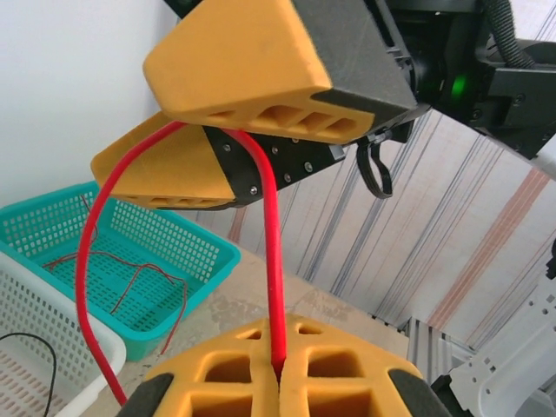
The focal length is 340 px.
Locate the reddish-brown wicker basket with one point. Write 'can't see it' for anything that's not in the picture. can't see it
